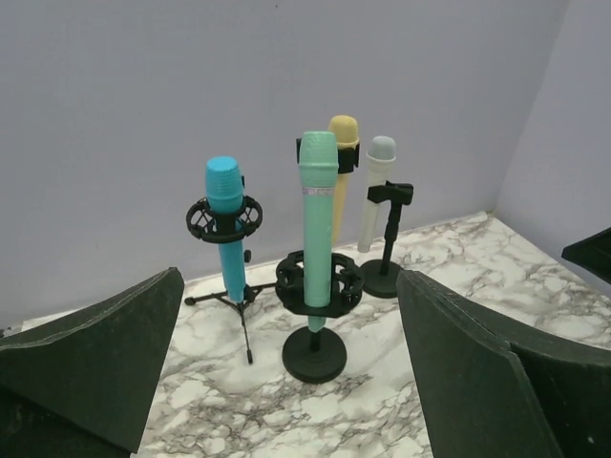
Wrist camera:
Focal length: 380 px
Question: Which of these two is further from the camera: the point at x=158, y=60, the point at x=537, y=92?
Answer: the point at x=537, y=92

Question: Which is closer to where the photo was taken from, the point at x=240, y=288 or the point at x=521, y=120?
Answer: the point at x=240, y=288

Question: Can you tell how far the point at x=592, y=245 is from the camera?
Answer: 37.2 centimeters

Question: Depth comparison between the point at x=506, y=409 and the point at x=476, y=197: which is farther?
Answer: the point at x=476, y=197

